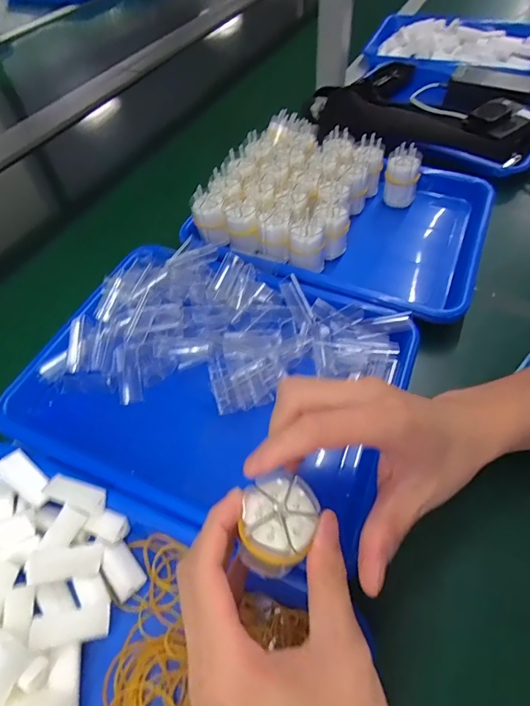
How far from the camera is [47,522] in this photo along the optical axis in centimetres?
33.3

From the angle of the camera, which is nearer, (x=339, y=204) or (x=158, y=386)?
(x=158, y=386)

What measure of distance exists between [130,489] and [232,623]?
164 millimetres

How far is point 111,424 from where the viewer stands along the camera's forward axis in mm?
390

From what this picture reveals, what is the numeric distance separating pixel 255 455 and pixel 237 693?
96mm

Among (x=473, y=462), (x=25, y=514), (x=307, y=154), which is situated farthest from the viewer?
(x=307, y=154)

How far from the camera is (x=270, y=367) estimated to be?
0.39 m

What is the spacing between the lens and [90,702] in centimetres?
28.2

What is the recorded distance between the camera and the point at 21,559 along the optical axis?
0.31m

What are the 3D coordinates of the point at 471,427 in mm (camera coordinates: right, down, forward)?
(129, 46, 263)

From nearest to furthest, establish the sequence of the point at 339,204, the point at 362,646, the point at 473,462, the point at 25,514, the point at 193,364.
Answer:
the point at 362,646, the point at 473,462, the point at 25,514, the point at 193,364, the point at 339,204

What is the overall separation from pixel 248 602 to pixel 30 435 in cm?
22.2

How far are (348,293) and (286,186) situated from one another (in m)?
0.15

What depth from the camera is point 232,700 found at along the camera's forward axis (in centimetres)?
18.0

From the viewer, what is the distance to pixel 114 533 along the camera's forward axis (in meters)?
0.32

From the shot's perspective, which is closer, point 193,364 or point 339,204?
point 193,364

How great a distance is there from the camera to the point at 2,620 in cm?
28.3

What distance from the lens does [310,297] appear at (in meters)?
0.43

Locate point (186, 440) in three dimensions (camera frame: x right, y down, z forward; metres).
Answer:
(-0.071, 0.078, 0.391)

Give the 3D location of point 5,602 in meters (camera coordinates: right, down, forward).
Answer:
(-0.170, 0.162, 0.291)

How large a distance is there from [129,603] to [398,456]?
0.22 meters

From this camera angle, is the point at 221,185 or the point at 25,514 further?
the point at 221,185

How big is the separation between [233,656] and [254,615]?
0.393ft
